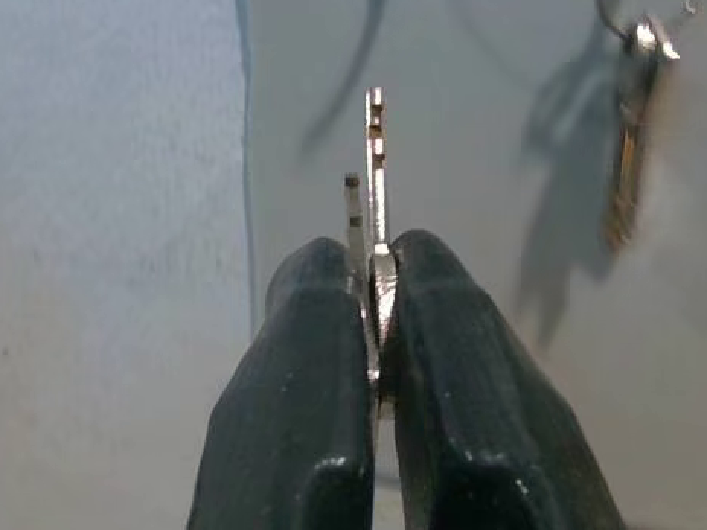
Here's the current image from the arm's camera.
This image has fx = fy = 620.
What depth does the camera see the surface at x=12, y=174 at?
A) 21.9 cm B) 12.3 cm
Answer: A
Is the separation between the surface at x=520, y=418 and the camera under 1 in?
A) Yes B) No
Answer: B
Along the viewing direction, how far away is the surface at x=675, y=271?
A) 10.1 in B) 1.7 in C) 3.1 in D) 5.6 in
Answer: D
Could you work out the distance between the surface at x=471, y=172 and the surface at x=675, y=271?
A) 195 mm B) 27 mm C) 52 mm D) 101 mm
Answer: C
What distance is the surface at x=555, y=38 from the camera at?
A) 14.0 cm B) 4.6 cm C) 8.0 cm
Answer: A
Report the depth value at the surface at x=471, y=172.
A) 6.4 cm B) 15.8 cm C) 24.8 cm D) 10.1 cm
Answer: B
